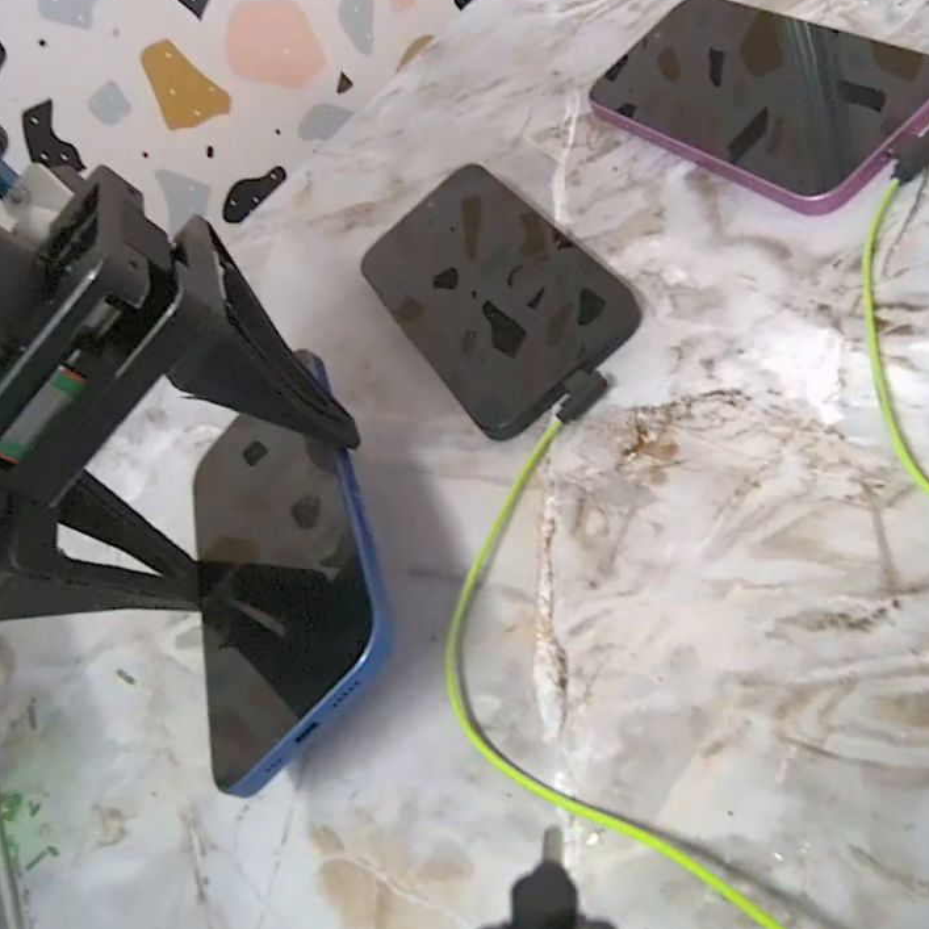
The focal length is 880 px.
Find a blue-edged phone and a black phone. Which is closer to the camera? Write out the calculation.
Blue-edged phone: pixel (287, 627), depth ~ 26.6 cm
Black phone: pixel (497, 301), depth ~ 34.6 cm
Compare the depths: 26.6 < 34.6
Closer to the camera: blue-edged phone
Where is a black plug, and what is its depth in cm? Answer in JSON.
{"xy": [547, 886], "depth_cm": 9.7}
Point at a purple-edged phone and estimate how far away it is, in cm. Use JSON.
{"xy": [779, 95], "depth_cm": 33.5}
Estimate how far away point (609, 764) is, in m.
0.228
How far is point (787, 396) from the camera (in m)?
0.267
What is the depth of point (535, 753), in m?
0.240
